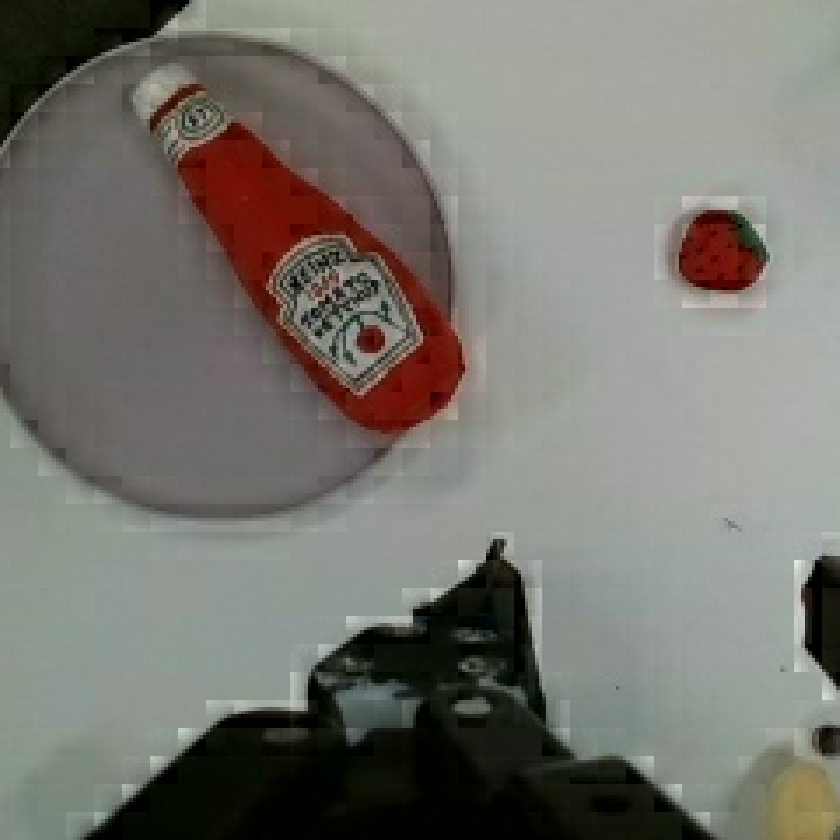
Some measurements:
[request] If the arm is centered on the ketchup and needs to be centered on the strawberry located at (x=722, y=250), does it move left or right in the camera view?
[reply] right
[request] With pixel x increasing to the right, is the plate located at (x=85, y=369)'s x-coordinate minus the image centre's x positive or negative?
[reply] negative
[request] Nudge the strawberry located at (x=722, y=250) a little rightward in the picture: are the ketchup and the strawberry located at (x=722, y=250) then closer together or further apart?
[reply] further apart
